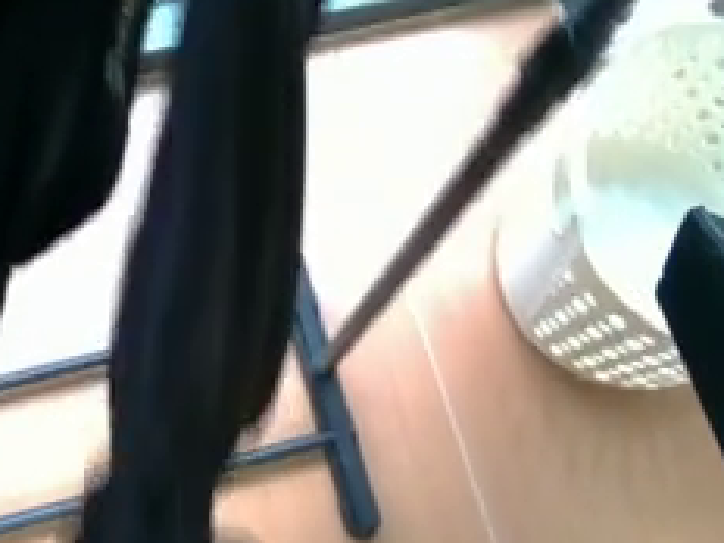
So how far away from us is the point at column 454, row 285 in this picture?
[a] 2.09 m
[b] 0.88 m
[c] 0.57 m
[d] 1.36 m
[d]

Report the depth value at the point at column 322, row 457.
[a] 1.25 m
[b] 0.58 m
[a]

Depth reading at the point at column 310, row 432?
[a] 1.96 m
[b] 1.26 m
[b]

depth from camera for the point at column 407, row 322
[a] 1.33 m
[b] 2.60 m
[a]

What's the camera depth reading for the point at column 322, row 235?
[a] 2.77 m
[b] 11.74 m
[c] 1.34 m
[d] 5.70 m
[c]

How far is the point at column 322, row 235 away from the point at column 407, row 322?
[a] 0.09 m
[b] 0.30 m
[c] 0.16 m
[c]

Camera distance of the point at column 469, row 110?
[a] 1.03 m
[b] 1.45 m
[b]

